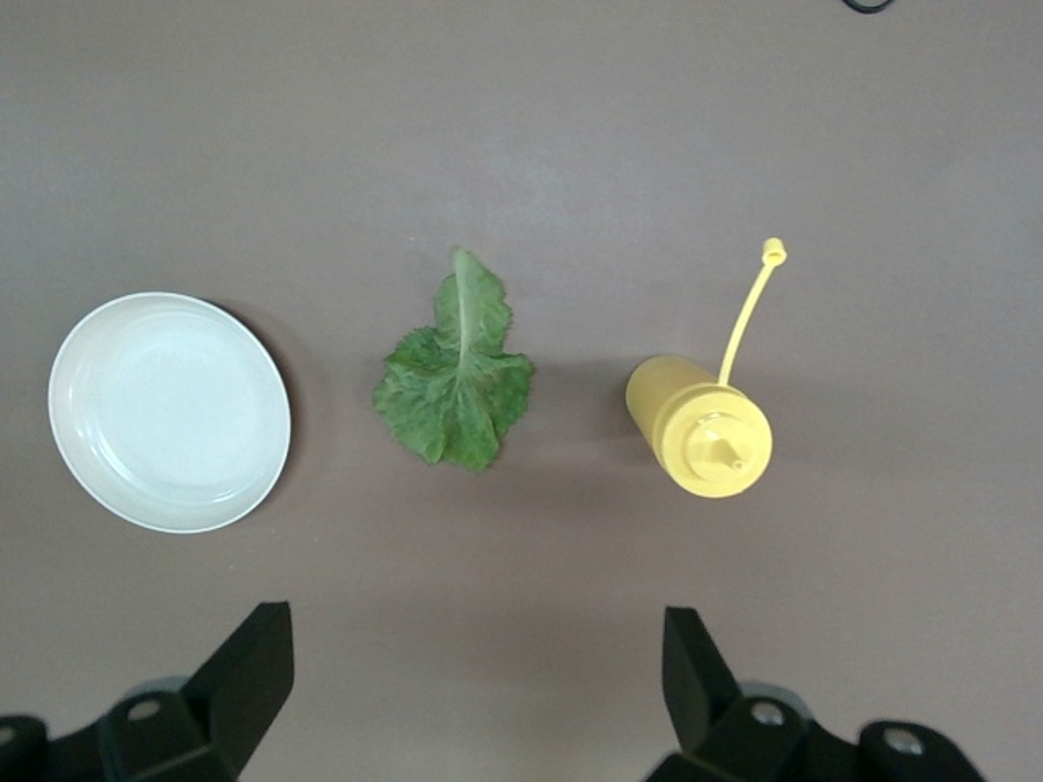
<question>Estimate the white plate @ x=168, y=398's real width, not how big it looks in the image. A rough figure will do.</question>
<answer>8 inches</answer>
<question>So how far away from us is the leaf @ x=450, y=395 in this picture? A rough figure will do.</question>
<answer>20 inches</answer>
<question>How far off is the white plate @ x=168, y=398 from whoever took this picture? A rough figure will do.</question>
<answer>20 inches</answer>
